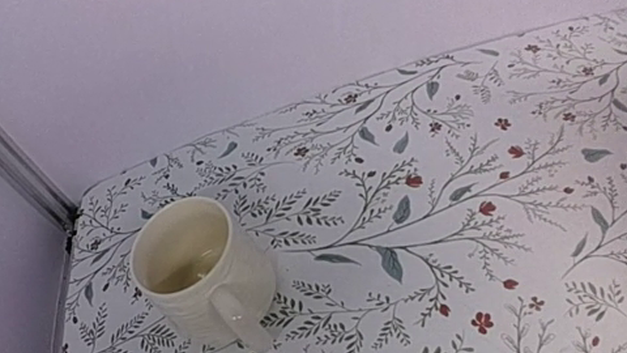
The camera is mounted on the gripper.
The real-world width of the cream mug seen at column 199, row 288 is close to eighty-six millimetres.
Along the camera's viewing axis, the cream mug seen at column 199, row 288 is three hundred three millimetres out.
